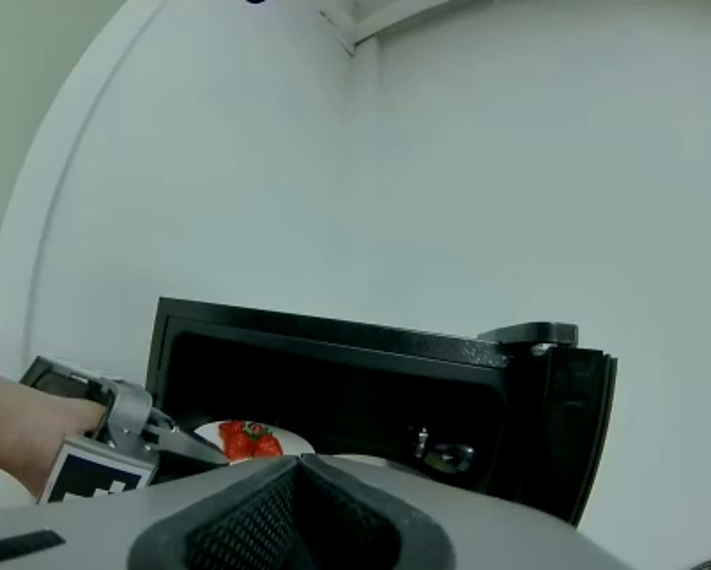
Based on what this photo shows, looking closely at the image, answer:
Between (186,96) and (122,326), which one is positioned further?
(186,96)

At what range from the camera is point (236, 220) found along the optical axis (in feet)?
2.39

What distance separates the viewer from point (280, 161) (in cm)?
86.8

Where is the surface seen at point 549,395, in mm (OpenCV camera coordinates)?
(129, 66, 150)

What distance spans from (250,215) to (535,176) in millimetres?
877

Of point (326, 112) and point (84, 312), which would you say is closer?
point (84, 312)

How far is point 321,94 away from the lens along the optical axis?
1.05 m

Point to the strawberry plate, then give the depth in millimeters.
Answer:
(255, 443), 241 millimeters

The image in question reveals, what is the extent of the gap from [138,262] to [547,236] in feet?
3.54

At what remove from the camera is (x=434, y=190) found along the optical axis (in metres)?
0.94

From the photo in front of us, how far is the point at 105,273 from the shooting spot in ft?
1.44

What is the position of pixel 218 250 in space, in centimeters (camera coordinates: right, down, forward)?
(-37.4, -10.5, 67.9)

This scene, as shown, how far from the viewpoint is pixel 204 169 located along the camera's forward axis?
650mm

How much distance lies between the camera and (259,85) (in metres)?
0.80

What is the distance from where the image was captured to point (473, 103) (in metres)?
0.91

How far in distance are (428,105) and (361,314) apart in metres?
0.88

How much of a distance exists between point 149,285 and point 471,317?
0.89 meters

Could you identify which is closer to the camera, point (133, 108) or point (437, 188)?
point (133, 108)
